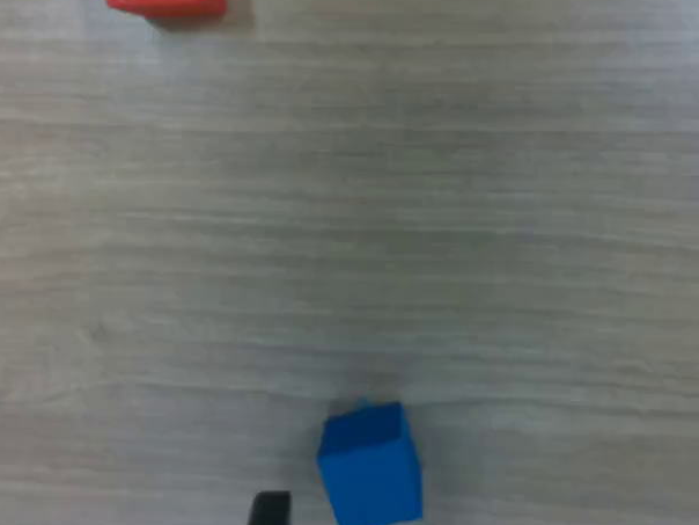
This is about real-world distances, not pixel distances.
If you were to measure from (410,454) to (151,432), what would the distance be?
0.09 metres

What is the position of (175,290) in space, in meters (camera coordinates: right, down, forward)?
(-0.054, 0.009, 0.221)

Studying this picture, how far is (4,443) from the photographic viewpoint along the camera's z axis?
0.780ft

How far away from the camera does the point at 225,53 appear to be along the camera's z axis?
20.4 cm

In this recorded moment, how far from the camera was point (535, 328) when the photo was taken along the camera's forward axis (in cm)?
21.7

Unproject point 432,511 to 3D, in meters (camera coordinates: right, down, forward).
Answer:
(0.027, 0.082, 0.233)

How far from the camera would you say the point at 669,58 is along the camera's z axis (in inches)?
7.74

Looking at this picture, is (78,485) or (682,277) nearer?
(682,277)

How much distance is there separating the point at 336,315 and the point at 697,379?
0.365ft

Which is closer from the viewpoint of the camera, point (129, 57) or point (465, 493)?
point (129, 57)

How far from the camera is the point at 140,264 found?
0.22 m

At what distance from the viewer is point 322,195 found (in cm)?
21.1

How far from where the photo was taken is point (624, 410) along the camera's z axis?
22.1cm

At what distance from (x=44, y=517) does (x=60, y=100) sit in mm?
140

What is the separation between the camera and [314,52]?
0.20 metres

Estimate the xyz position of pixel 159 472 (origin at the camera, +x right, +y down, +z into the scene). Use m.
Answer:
(-0.063, 0.070, 0.236)

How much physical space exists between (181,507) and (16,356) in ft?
0.24

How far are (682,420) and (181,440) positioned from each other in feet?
0.52

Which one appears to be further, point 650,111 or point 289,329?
point 289,329

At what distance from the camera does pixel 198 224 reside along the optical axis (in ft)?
0.71

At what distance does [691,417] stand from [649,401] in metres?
0.01
